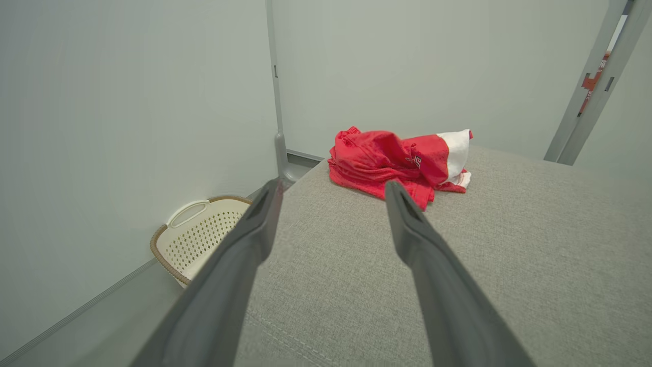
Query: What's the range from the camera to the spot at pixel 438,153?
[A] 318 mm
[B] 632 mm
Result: [A]
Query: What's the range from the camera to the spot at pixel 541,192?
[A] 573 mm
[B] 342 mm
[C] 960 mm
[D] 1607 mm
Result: [B]
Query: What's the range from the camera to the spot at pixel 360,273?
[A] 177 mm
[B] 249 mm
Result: [B]
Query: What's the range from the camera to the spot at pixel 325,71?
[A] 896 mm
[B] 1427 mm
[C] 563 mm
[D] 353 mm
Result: [A]
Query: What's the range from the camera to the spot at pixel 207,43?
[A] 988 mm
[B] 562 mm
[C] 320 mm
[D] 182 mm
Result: [B]
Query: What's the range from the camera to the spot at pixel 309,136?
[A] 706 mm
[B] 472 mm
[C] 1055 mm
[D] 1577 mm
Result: [C]
